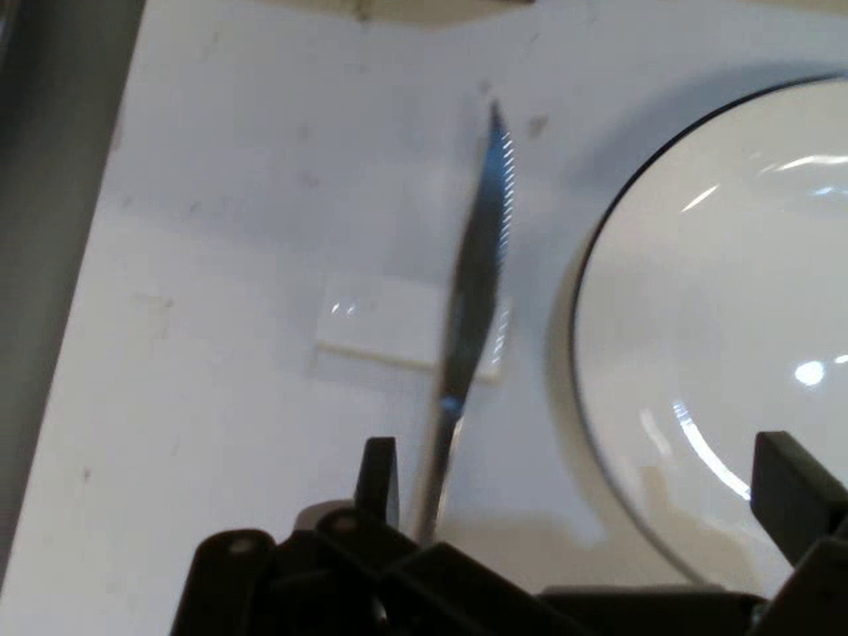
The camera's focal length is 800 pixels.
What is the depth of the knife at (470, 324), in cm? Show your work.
Real size ≈ 1.6 cm
Opposite edges: (446, 320), (489, 328)
Size in the image = √((489 - 446)² + (328 - 320)²) = 44 px
Distance from the camera = focal length × real size / size in the image = 800 × 1.6 / 44 = 29.1 cm
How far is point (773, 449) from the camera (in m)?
0.159
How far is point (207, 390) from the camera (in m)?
0.323
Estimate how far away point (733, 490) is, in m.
0.272
